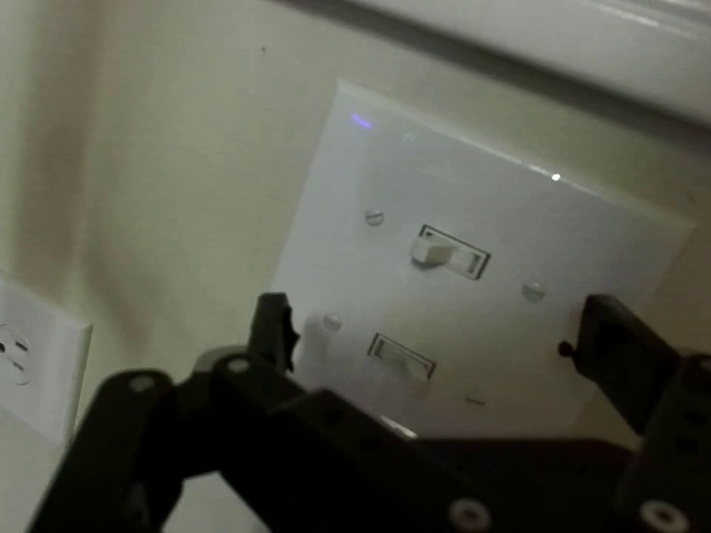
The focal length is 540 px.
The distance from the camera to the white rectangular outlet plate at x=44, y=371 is 28.1 cm.
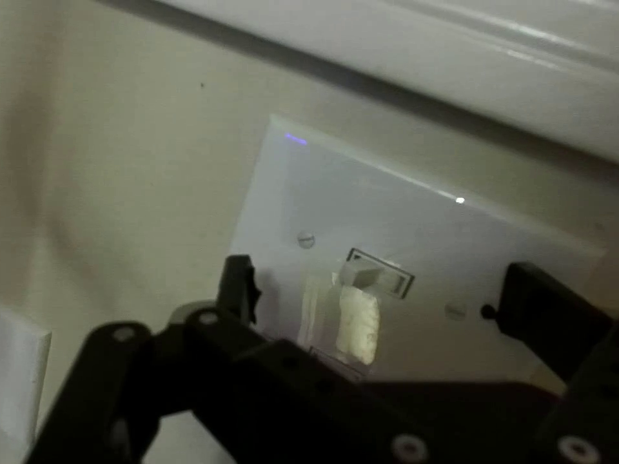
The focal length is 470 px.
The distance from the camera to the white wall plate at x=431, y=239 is 16.7 cm.
